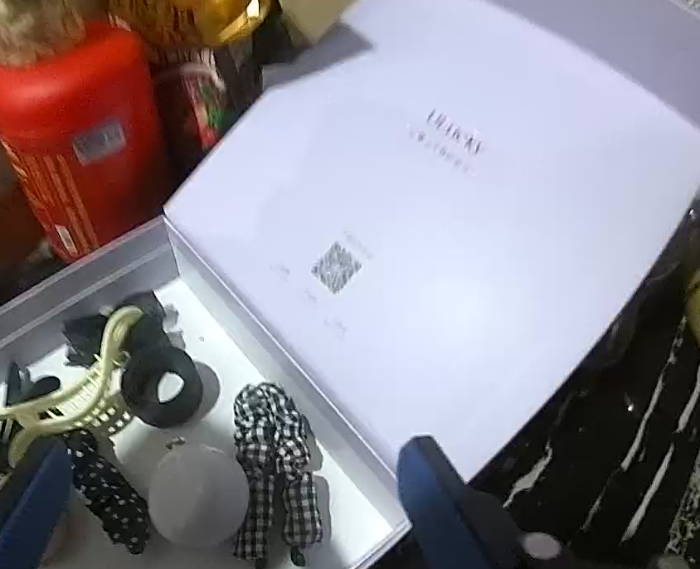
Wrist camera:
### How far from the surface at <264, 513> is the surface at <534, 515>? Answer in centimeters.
15.9 cm

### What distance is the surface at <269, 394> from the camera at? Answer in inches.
10.6 in

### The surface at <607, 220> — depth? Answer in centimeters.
21.3 cm

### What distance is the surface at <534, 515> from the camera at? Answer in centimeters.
26.7 cm

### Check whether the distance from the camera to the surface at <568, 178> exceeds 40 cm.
No

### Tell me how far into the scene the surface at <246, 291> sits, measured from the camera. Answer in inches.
10.4 in

